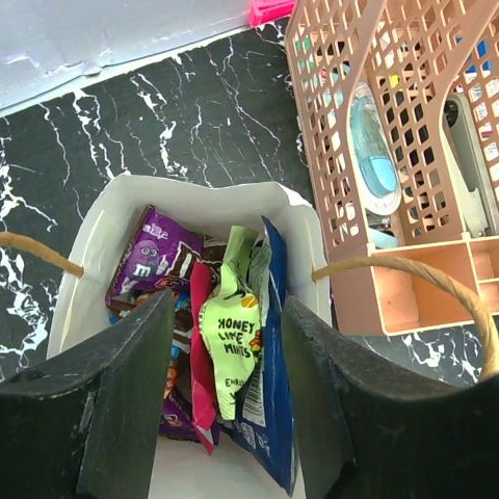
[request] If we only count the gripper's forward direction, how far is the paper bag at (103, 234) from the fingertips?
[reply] Roughly 4.8 centimeters ahead of the tips.
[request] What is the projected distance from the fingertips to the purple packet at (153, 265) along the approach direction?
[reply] Roughly 6.2 centimeters ahead of the tips.
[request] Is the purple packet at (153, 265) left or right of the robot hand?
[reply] Left!
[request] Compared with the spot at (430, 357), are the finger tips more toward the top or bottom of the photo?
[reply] The finger tips are closer to the top edge than the spot at (430, 357).
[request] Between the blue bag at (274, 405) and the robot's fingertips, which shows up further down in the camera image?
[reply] In the camera image, the blue bag at (274, 405) appears further down.
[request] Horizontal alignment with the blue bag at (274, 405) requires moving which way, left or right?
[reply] Looks like right.
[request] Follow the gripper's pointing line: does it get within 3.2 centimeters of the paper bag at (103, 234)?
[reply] Nope.
